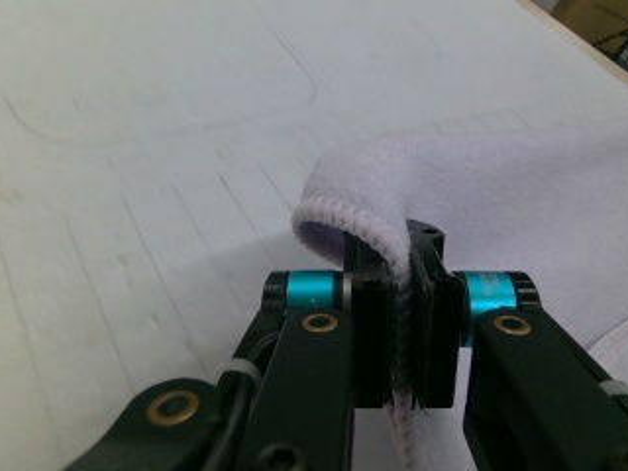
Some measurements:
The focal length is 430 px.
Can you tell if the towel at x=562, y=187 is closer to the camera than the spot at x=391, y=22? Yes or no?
yes
